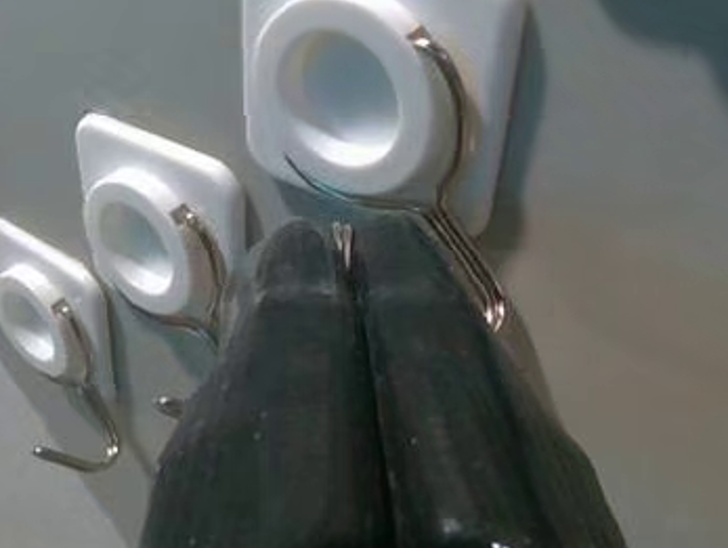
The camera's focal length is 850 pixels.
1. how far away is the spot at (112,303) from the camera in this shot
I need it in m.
0.189m, roughly.
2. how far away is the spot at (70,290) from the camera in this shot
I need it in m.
0.189m, roughly.
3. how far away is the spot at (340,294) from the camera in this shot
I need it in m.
0.079m, roughly.
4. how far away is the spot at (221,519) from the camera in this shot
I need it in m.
0.058m, roughly.
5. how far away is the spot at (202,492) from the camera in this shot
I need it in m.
0.060m, roughly.
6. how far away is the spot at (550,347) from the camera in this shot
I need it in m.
0.124m, roughly.
